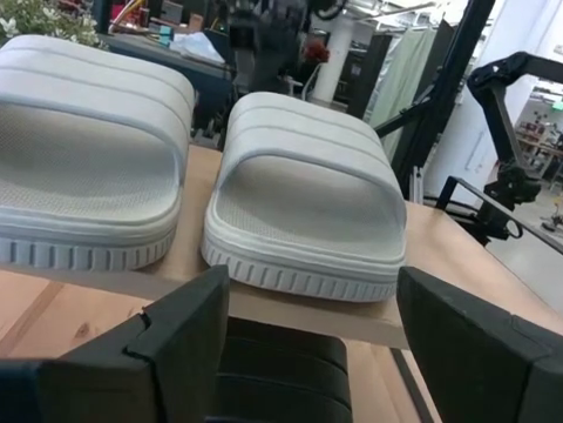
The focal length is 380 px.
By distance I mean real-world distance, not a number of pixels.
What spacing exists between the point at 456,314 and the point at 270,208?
0.347ft

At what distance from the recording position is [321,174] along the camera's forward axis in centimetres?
18.4

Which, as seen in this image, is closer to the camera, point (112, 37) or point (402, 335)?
point (402, 335)

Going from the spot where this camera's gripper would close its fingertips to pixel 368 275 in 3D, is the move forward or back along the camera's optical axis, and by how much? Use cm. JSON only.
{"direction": "forward", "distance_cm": 4.1}

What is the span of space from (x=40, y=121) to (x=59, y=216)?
6.7 centimetres

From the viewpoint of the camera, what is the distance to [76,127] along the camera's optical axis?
159 mm

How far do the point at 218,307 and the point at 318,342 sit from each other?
19.6 cm

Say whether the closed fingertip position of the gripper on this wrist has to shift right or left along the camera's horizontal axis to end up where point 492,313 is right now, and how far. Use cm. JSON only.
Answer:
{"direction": "right", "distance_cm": 3.2}

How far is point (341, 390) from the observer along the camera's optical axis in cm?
24.3

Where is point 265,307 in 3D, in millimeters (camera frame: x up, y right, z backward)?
(-39, -7, -155)

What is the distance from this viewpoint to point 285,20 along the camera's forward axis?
1.554 ft

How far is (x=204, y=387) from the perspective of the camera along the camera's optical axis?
83mm

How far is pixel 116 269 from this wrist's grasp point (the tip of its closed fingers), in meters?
0.068

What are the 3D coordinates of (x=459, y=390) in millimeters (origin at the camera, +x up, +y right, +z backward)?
(-36, 36, -75)

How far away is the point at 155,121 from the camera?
16.9 centimetres

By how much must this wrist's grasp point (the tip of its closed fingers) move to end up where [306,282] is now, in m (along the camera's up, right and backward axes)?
(-0.008, 0.000, -0.039)

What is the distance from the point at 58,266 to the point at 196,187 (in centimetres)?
11.3

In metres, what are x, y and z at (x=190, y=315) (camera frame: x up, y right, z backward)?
(-0.020, -0.018, -0.073)

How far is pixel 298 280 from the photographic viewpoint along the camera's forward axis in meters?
0.147

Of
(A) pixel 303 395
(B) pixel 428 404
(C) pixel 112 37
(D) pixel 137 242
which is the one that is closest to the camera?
(D) pixel 137 242

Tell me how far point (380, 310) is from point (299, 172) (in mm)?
73

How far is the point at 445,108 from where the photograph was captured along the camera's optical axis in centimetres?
74.6

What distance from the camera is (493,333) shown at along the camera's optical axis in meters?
0.066

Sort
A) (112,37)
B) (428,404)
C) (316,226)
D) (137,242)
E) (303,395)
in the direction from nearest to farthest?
(137,242), (316,226), (303,395), (428,404), (112,37)

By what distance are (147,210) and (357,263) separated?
8.3cm

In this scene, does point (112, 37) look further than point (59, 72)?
Yes

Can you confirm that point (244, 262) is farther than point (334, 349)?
No
